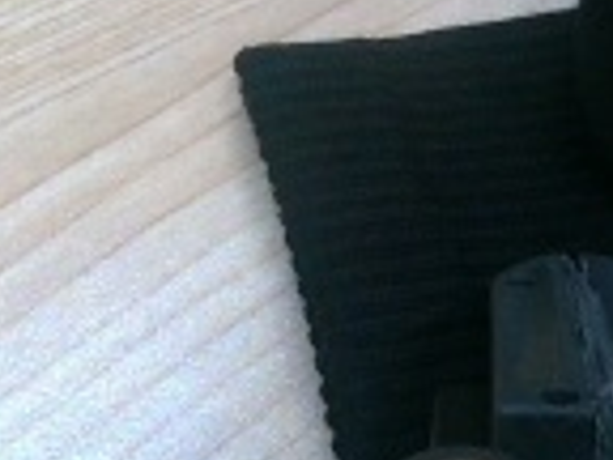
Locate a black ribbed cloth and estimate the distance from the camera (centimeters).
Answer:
(436, 202), 11.0 centimeters

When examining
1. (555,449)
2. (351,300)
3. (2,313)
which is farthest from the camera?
(2,313)

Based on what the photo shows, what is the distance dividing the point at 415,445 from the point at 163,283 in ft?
0.14

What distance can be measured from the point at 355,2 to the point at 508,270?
0.06m

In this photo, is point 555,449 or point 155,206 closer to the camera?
point 555,449

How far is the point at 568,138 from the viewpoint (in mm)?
116

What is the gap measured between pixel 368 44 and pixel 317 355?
1.92 inches

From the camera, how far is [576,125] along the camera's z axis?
11.8 centimetres

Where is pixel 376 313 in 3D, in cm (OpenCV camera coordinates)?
(0.8, 0.9, 10.2)

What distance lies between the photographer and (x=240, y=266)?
123mm

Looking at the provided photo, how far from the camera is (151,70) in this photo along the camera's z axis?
0.463 feet

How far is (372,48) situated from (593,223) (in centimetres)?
4.1

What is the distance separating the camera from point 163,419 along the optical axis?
114mm

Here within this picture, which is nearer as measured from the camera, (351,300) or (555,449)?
(555,449)

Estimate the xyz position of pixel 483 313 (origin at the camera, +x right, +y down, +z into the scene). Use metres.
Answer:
(0.020, 0.009, 0.101)

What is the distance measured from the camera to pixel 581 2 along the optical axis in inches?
5.30

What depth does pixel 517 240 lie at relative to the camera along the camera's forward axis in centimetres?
10.6

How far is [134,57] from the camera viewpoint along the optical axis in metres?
0.14
